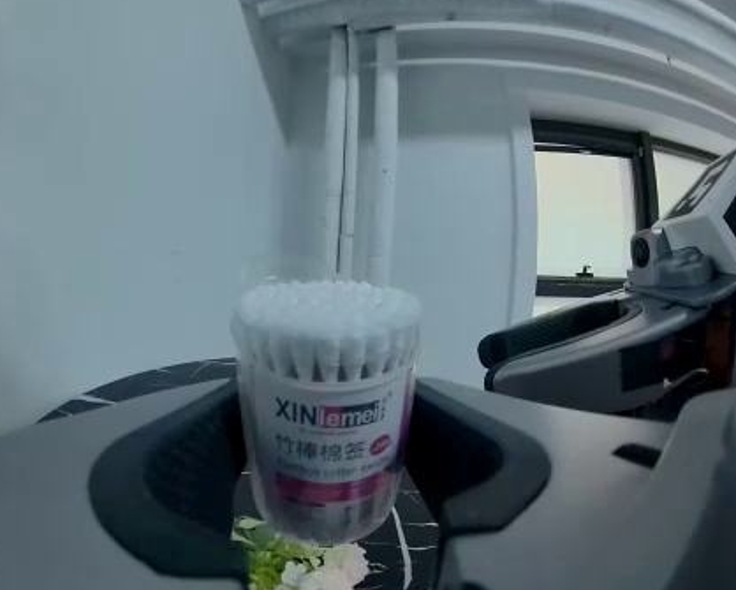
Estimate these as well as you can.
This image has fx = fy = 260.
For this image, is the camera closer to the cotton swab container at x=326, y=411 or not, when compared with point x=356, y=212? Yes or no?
Yes
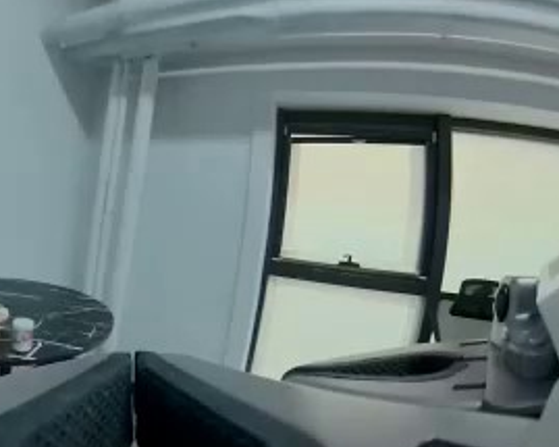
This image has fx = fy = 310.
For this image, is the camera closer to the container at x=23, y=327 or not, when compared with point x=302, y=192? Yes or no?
Yes
